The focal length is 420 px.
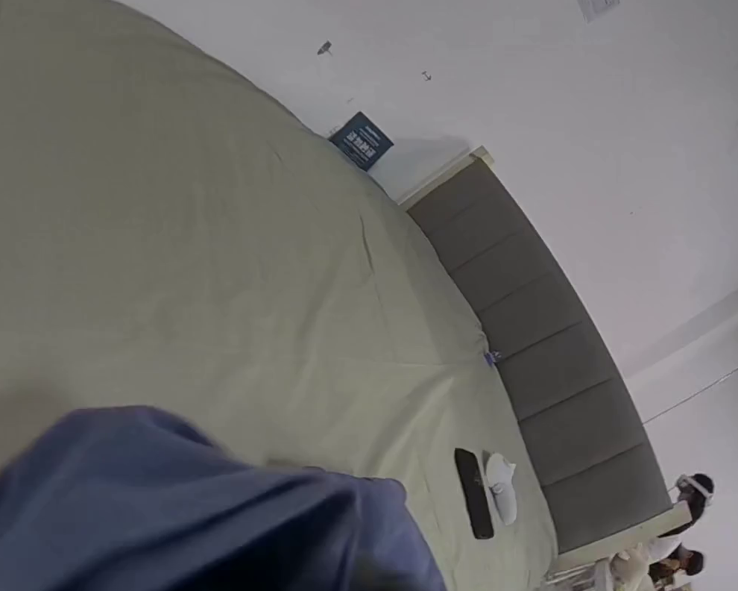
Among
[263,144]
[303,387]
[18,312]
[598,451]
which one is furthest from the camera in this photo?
[598,451]

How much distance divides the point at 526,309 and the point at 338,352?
28.28 inches

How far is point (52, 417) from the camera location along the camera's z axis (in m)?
0.180

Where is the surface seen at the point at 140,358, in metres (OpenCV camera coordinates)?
(-0.155, 0.039, 0.257)

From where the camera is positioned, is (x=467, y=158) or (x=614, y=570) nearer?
(x=614, y=570)

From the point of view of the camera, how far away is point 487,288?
1137 mm

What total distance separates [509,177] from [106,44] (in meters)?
1.405

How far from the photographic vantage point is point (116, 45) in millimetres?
504

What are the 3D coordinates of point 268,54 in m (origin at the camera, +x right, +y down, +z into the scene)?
(-0.224, -0.617, 0.952)

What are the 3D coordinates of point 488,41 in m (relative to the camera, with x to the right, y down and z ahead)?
(0.366, -0.752, 1.097)

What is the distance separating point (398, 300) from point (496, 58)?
2.959ft

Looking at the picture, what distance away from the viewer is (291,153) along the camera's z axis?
0.781 meters

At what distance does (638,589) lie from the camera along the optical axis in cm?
65.9

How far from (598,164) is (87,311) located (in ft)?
6.291

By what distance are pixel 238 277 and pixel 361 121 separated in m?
0.950

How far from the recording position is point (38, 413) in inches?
6.84

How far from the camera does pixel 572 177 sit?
5.464ft

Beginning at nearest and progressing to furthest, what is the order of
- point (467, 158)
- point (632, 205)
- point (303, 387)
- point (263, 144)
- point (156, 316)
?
1. point (156, 316)
2. point (303, 387)
3. point (263, 144)
4. point (467, 158)
5. point (632, 205)

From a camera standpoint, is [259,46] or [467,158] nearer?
[259,46]

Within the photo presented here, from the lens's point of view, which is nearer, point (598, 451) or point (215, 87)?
point (215, 87)

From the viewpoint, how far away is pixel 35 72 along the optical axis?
12.66 inches

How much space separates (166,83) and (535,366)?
0.957 metres

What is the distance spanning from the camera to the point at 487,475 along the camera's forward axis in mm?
689
